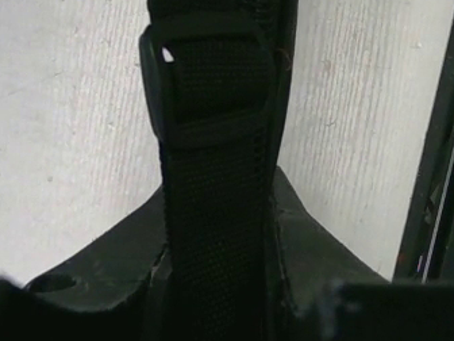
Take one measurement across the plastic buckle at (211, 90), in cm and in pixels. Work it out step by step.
Physical span ≈ 2.0 cm
Edge pixels: (198, 13), (220, 144)
Span in the image = √((220 - 198)² + (144 - 13)²) = 133 px
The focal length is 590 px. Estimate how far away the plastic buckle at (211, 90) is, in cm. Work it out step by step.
Depth = focal length × physical span / span in the image = 590 × 2.0 / 133 = 8.9 cm
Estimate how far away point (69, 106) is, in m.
0.331
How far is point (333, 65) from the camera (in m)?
0.339
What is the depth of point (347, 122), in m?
0.346
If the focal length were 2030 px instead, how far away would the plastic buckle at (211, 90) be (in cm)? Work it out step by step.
Depth = focal length × physical span / span in the image = 2030 × 2.0 / 133 = 30.5 cm
